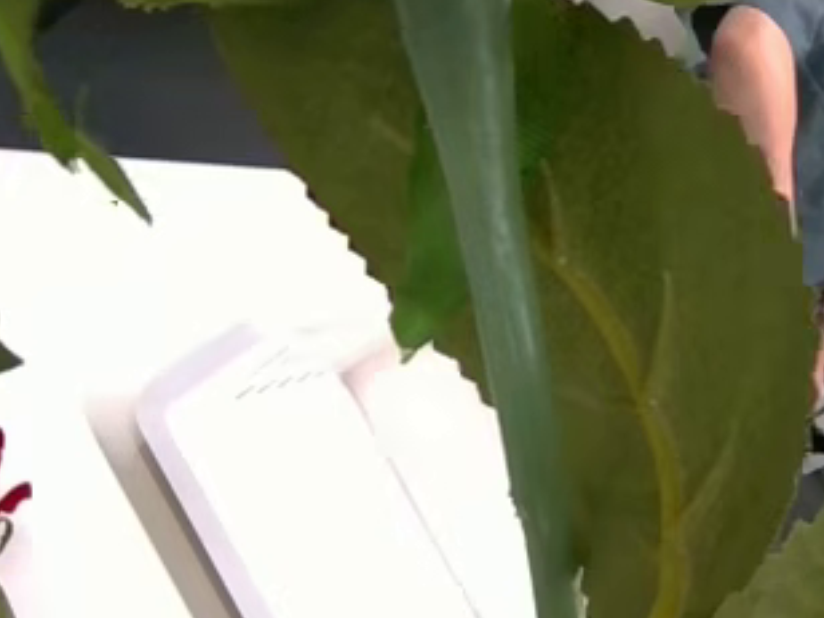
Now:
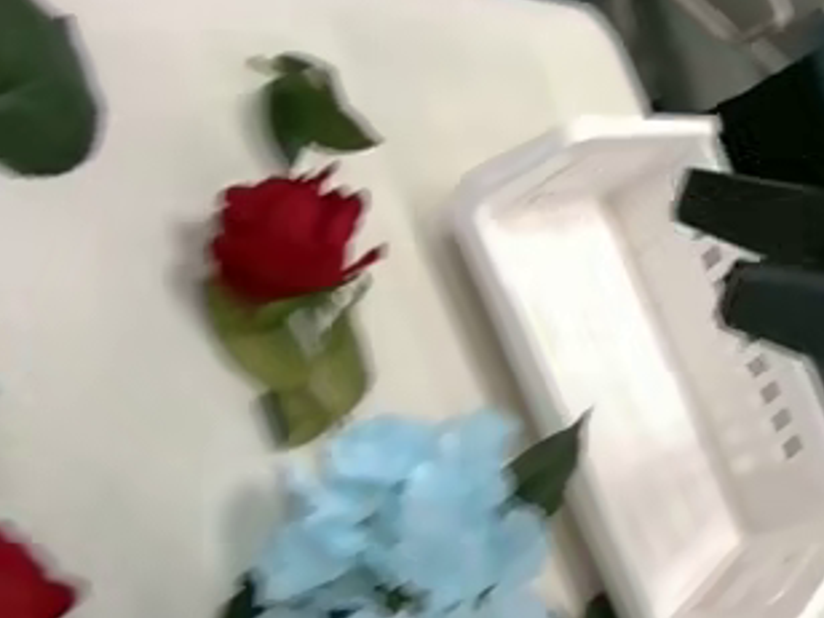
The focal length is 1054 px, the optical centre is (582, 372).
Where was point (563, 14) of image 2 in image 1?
[288, 185]
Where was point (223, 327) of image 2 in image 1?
out of view
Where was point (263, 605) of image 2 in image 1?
out of view
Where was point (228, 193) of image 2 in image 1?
out of view
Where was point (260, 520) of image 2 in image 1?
out of view
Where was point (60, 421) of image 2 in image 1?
out of view
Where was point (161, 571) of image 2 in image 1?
out of view
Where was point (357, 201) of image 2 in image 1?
out of view
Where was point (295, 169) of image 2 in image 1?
out of view
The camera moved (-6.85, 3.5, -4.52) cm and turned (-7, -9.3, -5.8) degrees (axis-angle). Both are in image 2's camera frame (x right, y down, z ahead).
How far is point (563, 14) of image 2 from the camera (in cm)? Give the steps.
Same point in image 1: (288, 185)
Lens distortion: small
With the camera's turn undone = (288, 185) rotated by (7, 9.3, 5.8) degrees = (486, 36)
Disparity in x = 486 − 563 = -77 px
Pixels from centre = 486 − 582 = -96 px
Depth = (focal length × move right − pixels from centre × move ahead) ÷ disparity = (1054 × (-6.85) − (-96) × (-4.52)) ÷ (-77) = (-7219.9 − 433.92) ÷ (-77) = -7653.82 ÷ (-77) = 99.4 cm
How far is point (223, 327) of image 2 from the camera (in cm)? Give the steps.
Same point in image 1: out of view, so can't triangulate
Depth by eye ≈ 52.0 cm
